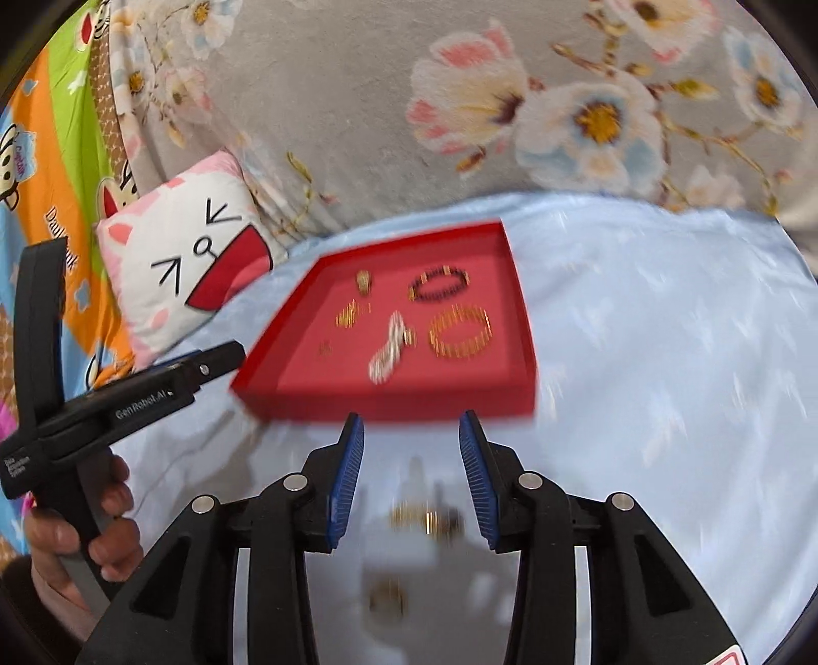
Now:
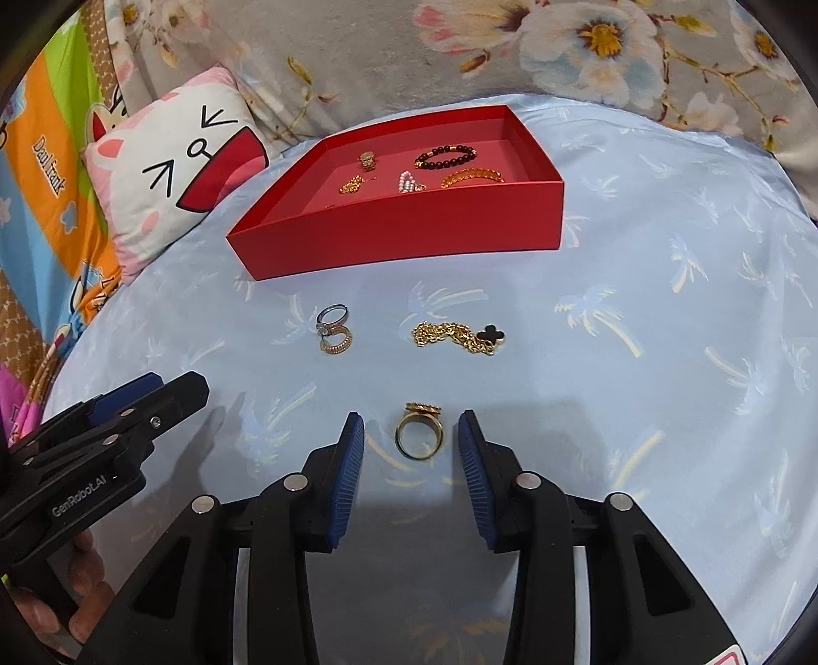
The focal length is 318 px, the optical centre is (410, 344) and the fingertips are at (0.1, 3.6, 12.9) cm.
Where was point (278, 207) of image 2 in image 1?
[277, 345]
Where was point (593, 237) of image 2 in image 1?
[575, 397]
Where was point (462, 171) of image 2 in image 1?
[452, 310]
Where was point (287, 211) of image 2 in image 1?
[286, 346]
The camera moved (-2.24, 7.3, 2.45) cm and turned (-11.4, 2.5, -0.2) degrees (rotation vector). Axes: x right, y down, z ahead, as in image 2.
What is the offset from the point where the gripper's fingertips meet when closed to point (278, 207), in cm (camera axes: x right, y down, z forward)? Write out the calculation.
Match in image 1: (277, 345)
Lens distortion: too large to triangulate
Depth by eye ≈ 26.8 cm
Right of the camera ≈ -12.8 cm
Down from the camera ≈ -13.2 cm
Offset = (right, down, depth) − fingertips = (-12.8, -13.2, 26.8) − (0.1, 3.6, 12.9) = (-12.9, -16.8, 13.9) cm
Between the fingers? no
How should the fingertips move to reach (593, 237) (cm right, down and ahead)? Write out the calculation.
Match in image 1: (575, 397)
Lens distortion: too large to triangulate
Depth by eye ≈ 18.5 cm
Right of the camera ≈ 12.7 cm
Down from the camera ≈ -7.4 cm
Offset = (right, down, depth) − fingertips = (12.7, -7.4, 18.5) − (0.1, 3.6, 12.9) = (12.6, -11.0, 5.6) cm
Between the fingers? no
